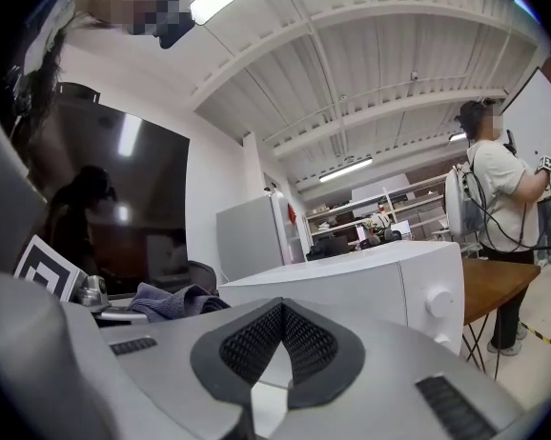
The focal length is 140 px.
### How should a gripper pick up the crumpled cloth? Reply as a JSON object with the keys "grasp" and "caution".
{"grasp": "pinch a raised fold of the fabric and lift slowly", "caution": "avoid catching the objects next to it"}

### Any idea how far point (305, 292) is from the bunched grey-blue cloth at (171, 301) (m)? Just the number.
0.192

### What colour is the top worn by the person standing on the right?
White

### How far would I have to move to get from point (336, 278) to the white microwave at (357, 283) in a straight line (m)? Just the number.
0.031

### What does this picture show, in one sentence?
A wide-angle view past a gripper's dark jaws shows a workroom with a boxy appliance with knobs, a crumpled cloth, a large dark screen, shelves and a person standing on the right.

